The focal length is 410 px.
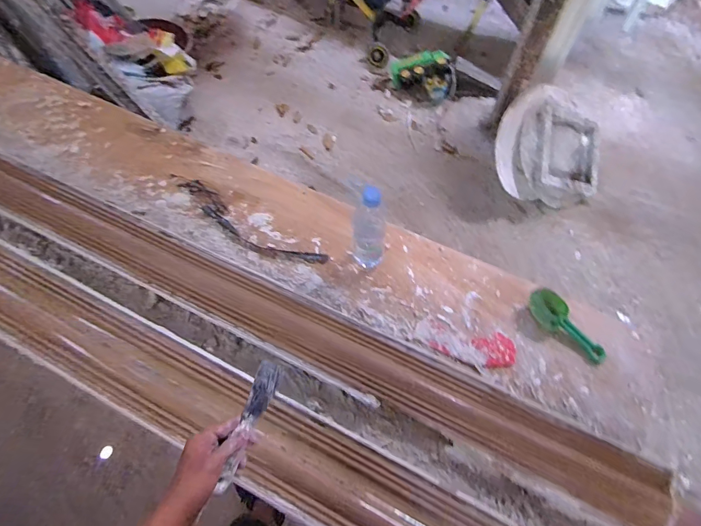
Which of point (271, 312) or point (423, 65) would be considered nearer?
point (271, 312)

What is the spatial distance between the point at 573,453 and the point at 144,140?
3.986 ft

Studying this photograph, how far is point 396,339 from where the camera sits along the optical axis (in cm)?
80.0

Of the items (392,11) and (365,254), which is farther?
(392,11)

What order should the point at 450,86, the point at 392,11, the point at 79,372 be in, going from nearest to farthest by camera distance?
the point at 79,372
the point at 450,86
the point at 392,11

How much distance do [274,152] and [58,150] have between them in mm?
1196

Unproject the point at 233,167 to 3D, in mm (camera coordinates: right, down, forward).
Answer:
(-303, -250, 1074)

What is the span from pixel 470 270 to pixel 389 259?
0.601 ft

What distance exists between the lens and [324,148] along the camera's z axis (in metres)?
2.235

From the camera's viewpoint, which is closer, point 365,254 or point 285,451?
point 285,451

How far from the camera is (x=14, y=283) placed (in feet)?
2.851

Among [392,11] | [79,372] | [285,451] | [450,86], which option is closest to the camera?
[285,451]

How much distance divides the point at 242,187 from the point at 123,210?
0.281 metres

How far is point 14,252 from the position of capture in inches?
36.01

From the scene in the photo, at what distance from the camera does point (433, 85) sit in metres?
2.281

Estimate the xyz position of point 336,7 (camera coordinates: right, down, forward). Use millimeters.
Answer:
(-80, -1591, 2533)

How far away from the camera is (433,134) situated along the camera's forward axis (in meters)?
2.249

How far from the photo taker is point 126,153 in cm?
106.8

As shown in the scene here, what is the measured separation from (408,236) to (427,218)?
111.6 centimetres

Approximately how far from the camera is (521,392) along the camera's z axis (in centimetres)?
77.2

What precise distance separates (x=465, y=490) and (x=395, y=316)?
34.1 cm

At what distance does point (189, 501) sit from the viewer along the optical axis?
0.472 meters

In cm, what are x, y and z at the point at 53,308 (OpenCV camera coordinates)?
(-59.7, 9.2, 83.5)
